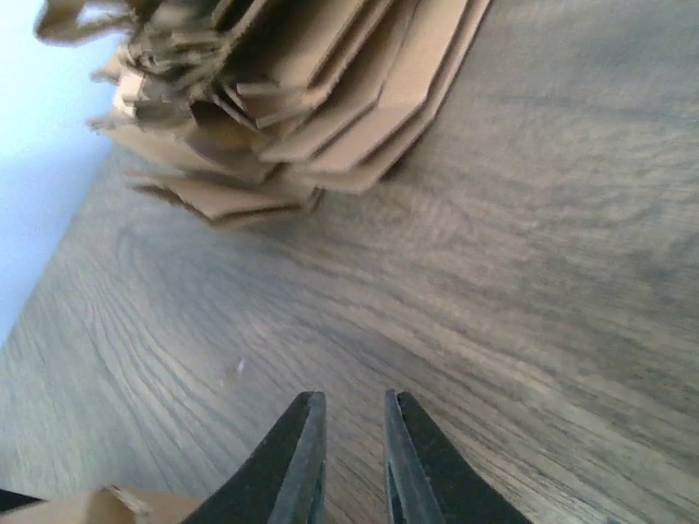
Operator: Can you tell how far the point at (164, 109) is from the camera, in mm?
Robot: 289 mm.
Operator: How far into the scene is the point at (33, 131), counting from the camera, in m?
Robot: 0.60 m.
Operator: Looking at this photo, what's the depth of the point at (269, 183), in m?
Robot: Maybe 0.28 m.
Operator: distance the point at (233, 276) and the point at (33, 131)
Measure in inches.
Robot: It's about 20 in.
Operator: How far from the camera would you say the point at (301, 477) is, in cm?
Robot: About 6 cm.
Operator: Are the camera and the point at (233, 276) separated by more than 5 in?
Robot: yes
